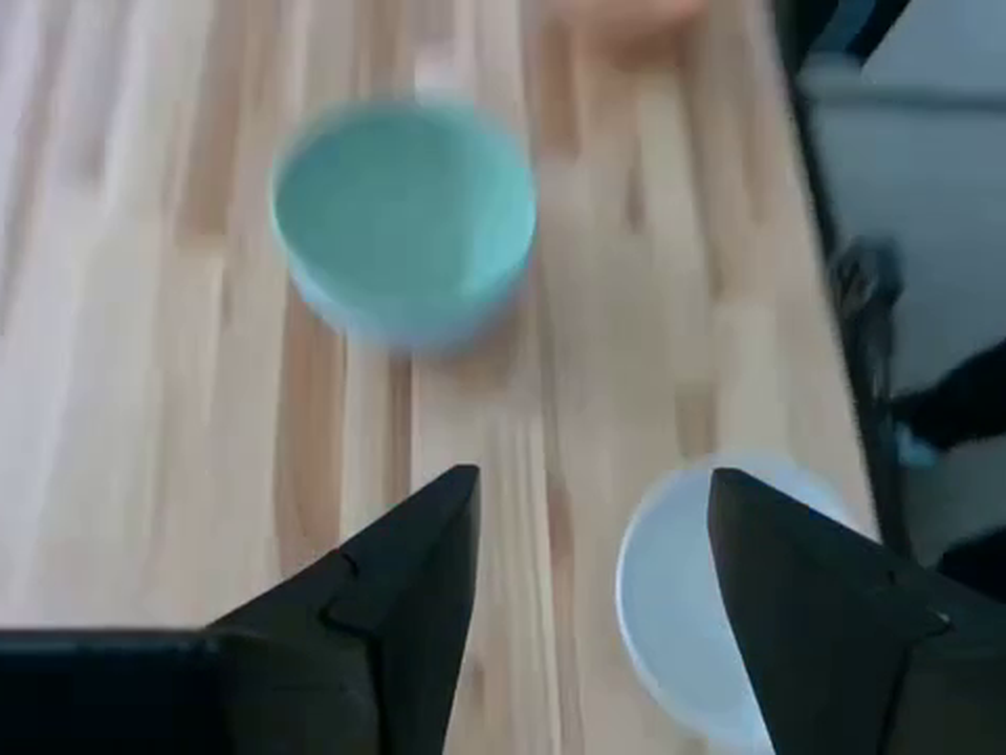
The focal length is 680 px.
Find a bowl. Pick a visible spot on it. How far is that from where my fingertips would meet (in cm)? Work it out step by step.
Where the fingertips would meet: at (608, 502), depth ≈ 11.0 cm
Bowl: at (403, 191), depth ≈ 42.6 cm
Forward = object depth - fingertip depth = 42.6 - 11.0 = 31.6 cm
Right of the fingertips ≈ -9.9 cm
Down from the fingertips ≈ -13.9 cm
Straight-line distance = √(forward² + right² + down²) = √(31.6² + (-9.9)² + (-13.9)²) = 35.9 cm
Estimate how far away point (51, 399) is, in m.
0.431
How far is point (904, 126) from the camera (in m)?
1.801
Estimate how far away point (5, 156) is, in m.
0.483
